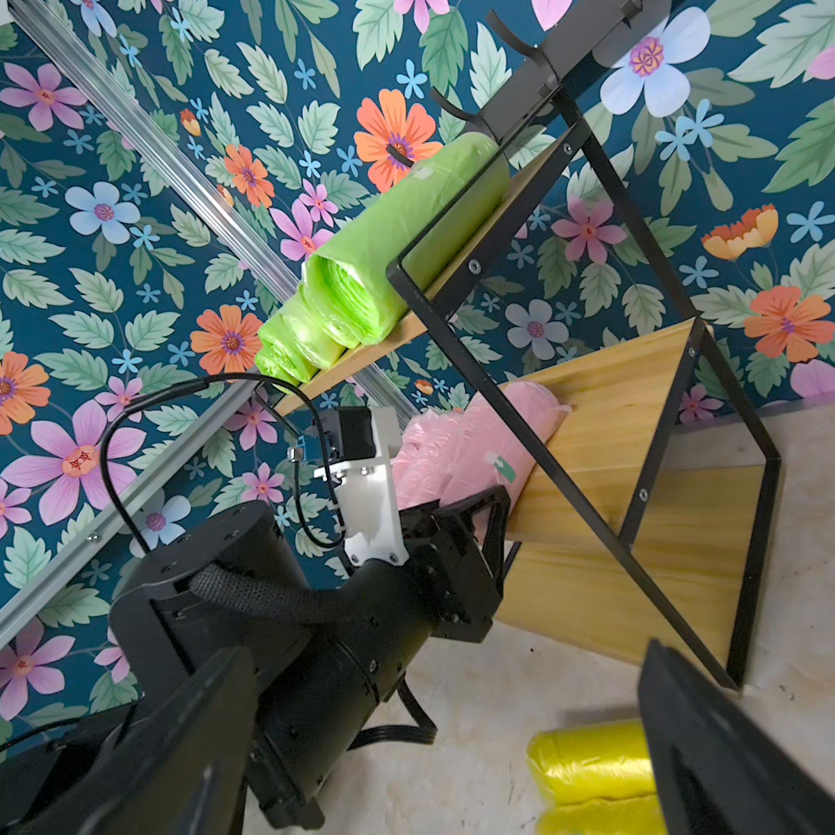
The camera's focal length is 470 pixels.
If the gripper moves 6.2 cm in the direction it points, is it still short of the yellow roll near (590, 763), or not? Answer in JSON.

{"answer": true}

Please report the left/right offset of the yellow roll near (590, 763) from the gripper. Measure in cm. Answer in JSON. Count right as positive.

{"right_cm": 10.8}

